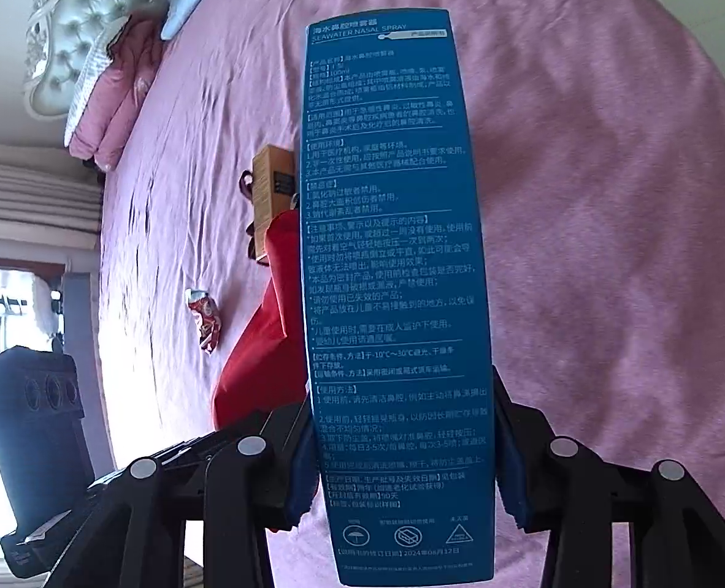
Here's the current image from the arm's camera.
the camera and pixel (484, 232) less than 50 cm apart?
Yes
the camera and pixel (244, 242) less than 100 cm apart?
Yes
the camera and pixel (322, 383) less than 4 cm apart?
No
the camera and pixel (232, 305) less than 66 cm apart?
Yes
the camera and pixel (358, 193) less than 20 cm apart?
Yes
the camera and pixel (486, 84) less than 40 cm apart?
Yes
